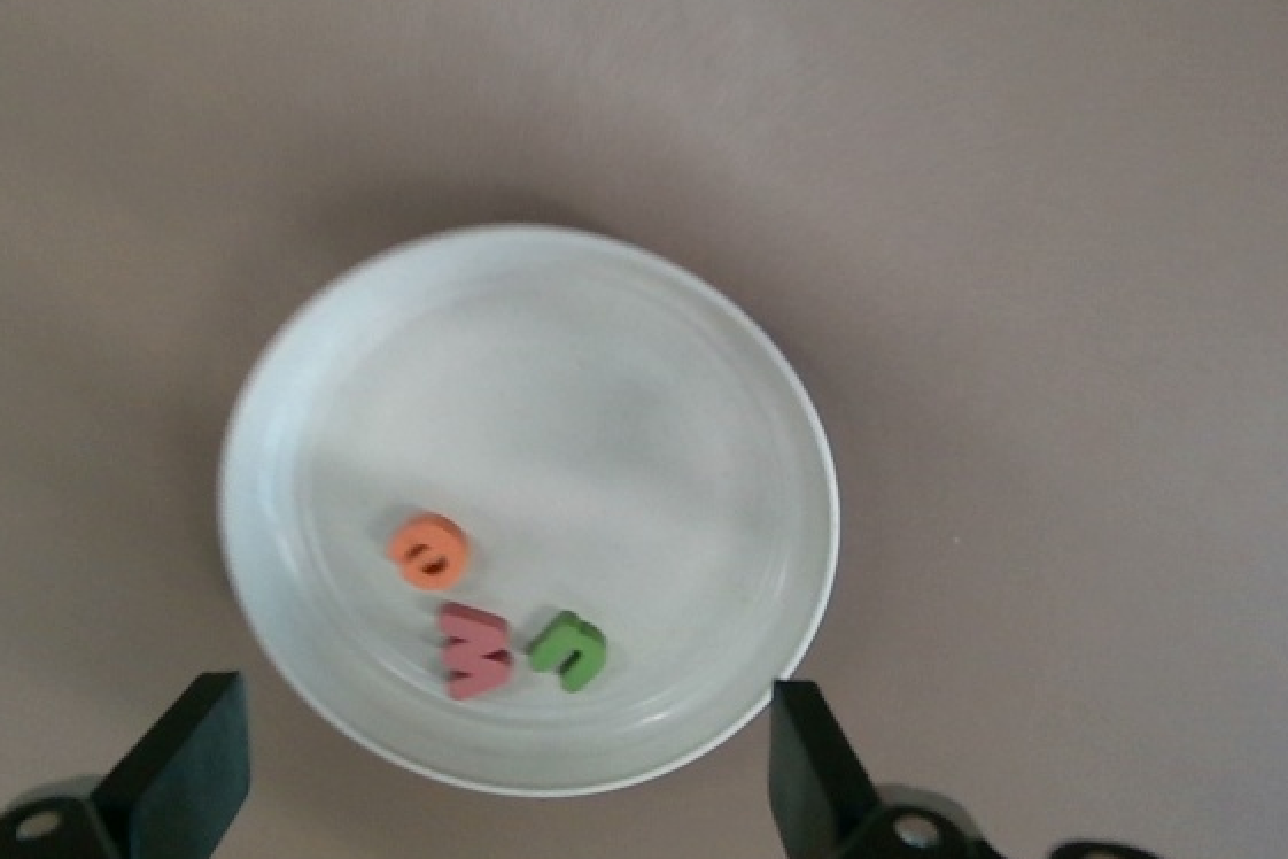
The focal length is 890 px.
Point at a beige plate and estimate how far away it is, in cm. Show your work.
Location: (572, 391)
Endpoints: (219, 511), (839, 511)
Span in the image = 839 − 219 = 620 px
Real span ≈ 19.9 cm
Distance = focal length × real span ÷ span in the image = 890 × 19.9 ÷ 620 = 28.6 cm
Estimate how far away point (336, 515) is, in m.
0.31
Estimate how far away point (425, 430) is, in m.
0.30
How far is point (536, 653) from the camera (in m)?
0.31
